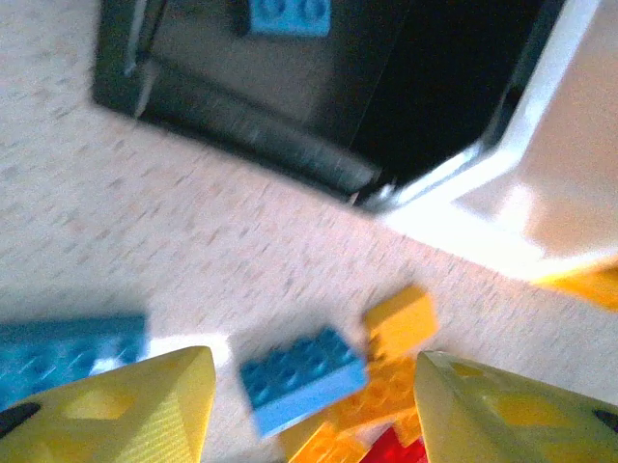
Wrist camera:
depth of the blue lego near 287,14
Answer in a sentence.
It's roughly 14.0 cm from the lens.
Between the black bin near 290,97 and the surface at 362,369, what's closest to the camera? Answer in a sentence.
It looks like the black bin near 290,97 is nearer.
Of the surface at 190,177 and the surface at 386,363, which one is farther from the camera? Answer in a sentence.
The surface at 386,363 lies farther out.
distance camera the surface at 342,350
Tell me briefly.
About 20.2 cm.
